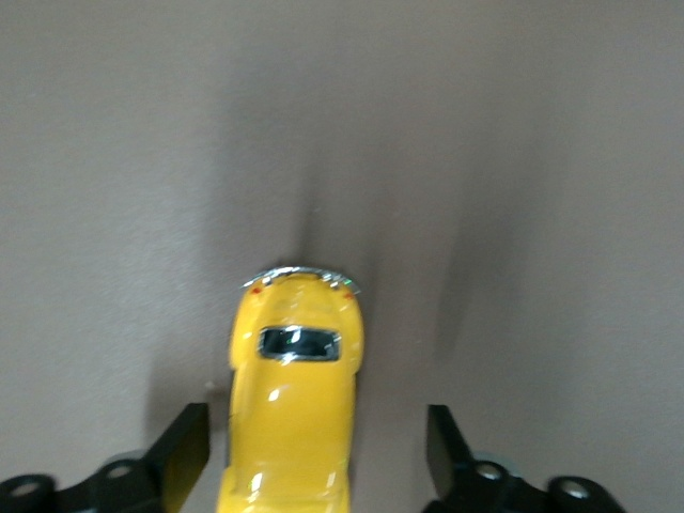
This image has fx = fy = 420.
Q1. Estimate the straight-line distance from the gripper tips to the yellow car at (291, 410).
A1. 42 millimetres from the fingertips.

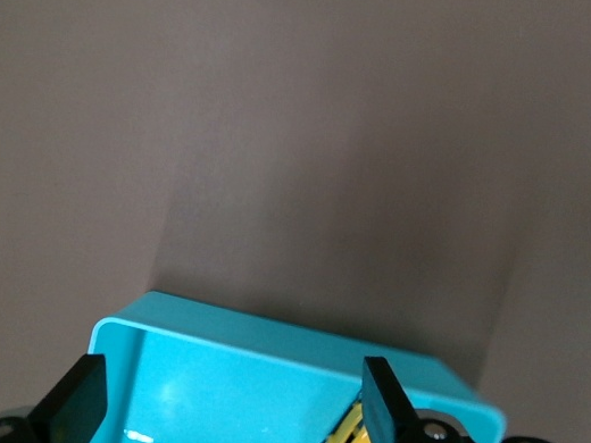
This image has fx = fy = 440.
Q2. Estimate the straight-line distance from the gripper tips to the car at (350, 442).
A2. 298 millimetres from the fingertips.

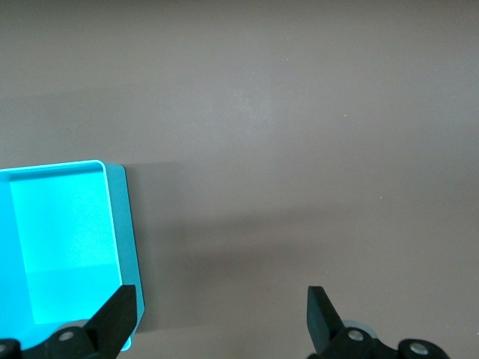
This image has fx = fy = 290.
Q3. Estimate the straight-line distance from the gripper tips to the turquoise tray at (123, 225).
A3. 392 millimetres from the fingertips.

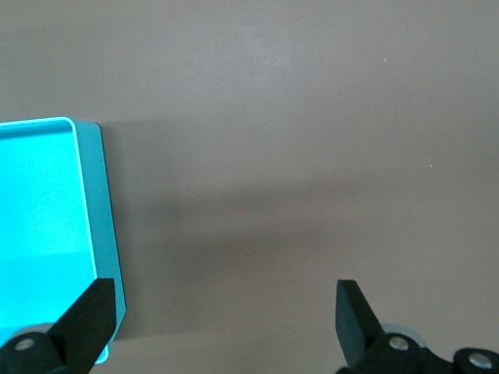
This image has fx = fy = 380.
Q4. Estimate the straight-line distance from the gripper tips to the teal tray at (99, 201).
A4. 392 millimetres from the fingertips.

